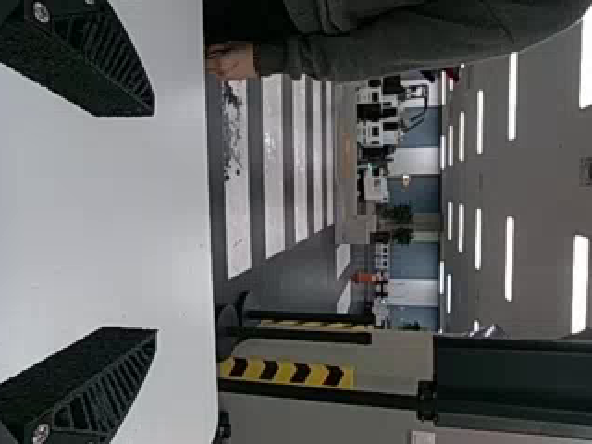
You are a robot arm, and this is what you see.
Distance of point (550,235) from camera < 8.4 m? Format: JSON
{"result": true}
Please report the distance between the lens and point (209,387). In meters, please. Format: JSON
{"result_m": 0.64}
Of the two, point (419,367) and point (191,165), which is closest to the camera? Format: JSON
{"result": "point (191,165)"}
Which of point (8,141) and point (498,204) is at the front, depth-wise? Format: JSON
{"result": "point (8,141)"}
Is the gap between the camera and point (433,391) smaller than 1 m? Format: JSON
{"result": false}
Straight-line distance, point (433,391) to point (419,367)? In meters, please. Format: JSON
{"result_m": 0.91}
